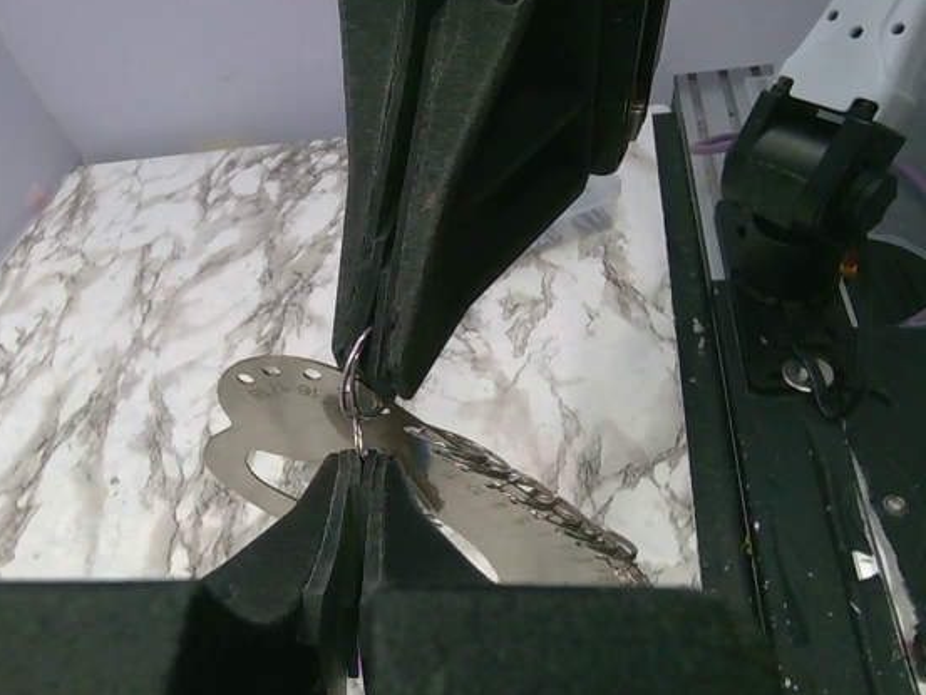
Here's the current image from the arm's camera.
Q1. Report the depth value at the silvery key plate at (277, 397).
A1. around 163mm

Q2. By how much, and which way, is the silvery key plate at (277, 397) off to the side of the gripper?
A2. 23mm to the left

